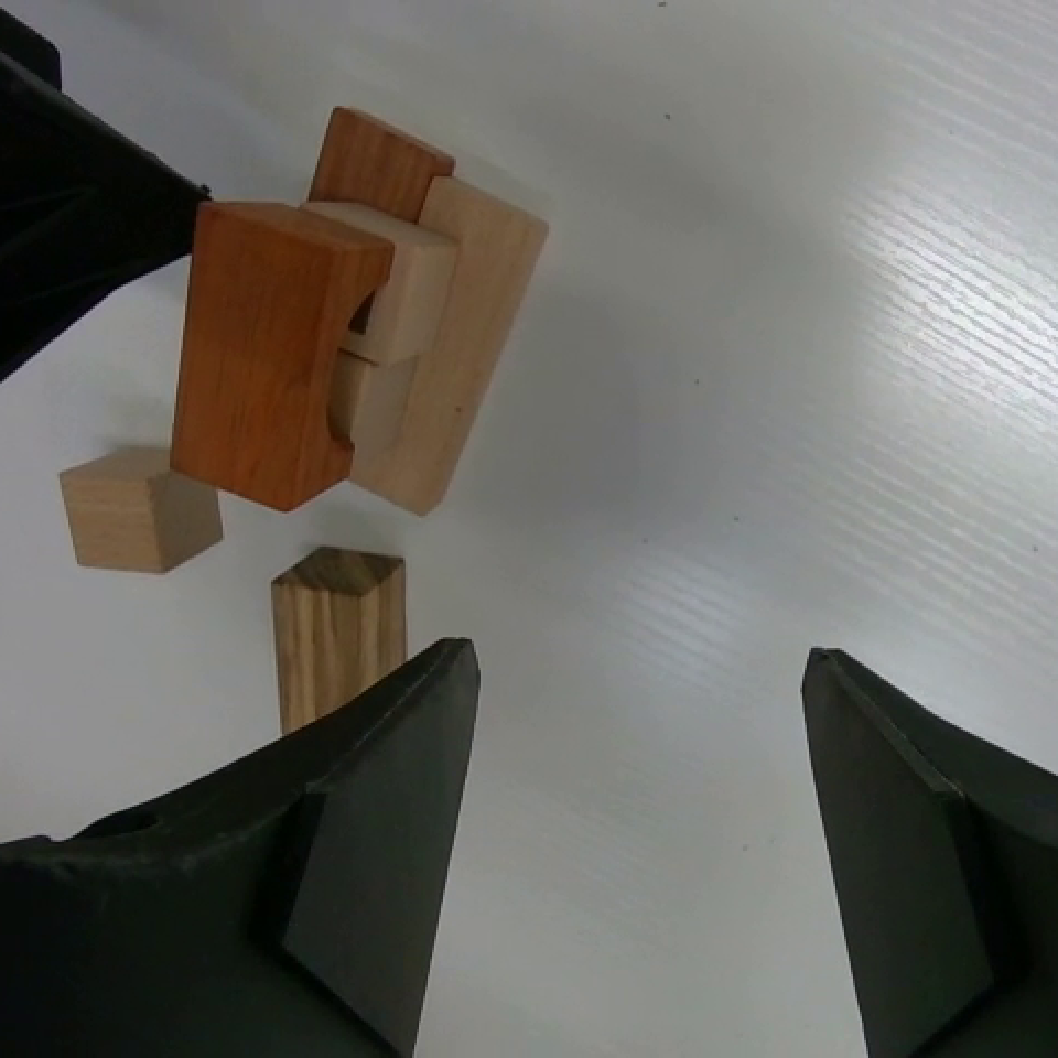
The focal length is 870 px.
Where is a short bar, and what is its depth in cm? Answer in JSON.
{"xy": [340, 629], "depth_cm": 25.2}
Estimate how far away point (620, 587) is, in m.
0.27
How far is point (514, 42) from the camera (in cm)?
21.8
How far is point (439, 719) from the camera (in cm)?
12.2
